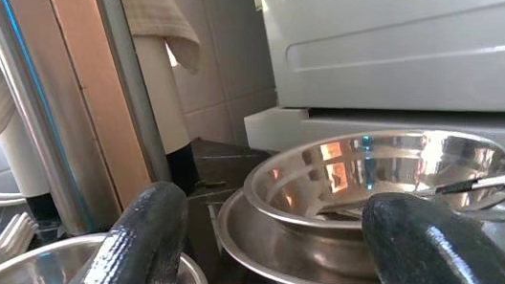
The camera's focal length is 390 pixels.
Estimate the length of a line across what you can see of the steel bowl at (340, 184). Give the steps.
Physical size ~ 13.3 cm
Edge pixels: (256, 207), (497, 144)
Size in the image = sqrt((497 - 256)**2 + (207 - 144)**2) = 249 px
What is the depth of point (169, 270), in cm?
7.9
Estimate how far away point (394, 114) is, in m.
0.405
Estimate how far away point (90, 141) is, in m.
0.335
